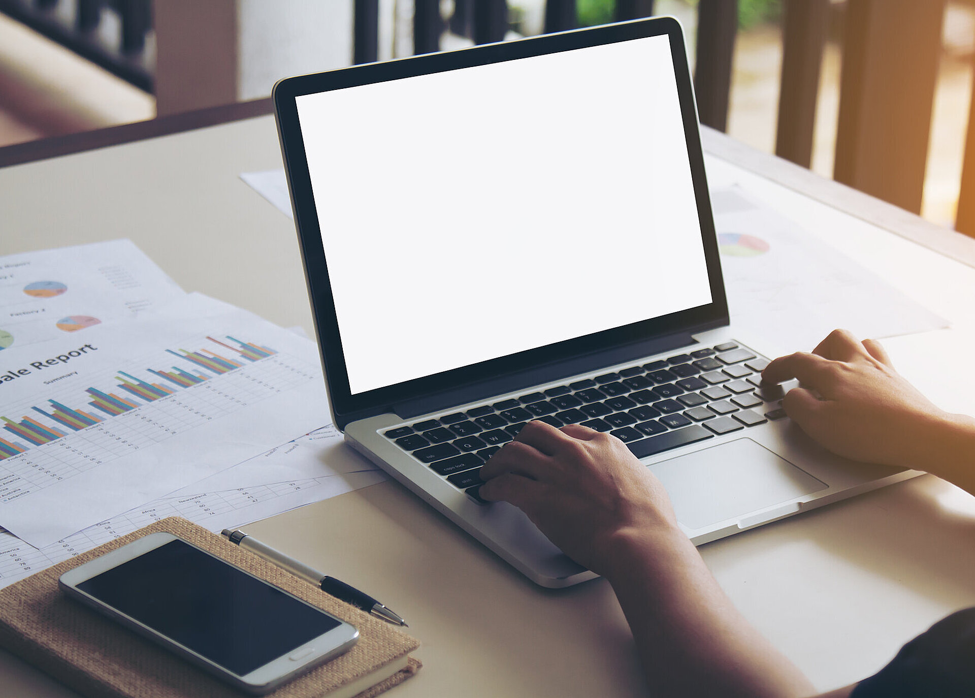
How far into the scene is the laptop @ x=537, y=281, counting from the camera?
94 cm.

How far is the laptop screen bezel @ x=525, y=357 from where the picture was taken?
93 cm.

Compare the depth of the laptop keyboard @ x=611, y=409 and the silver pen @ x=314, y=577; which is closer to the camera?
The silver pen.

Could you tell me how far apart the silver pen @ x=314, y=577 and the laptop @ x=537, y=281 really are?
27 cm.

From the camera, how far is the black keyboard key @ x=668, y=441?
87 cm.

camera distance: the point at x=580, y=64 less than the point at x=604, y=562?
No.

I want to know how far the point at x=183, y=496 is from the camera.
85 cm.

